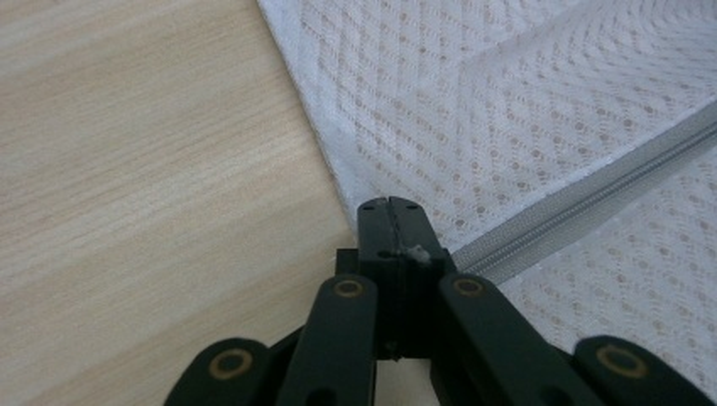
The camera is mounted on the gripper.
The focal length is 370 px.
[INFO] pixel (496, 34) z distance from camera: 13.1cm.
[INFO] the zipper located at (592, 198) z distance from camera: 12.6cm.
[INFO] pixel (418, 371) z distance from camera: 10.0cm.
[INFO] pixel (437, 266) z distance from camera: 7.3cm.
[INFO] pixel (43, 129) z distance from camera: 10.7cm.
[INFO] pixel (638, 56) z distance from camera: 14.1cm.
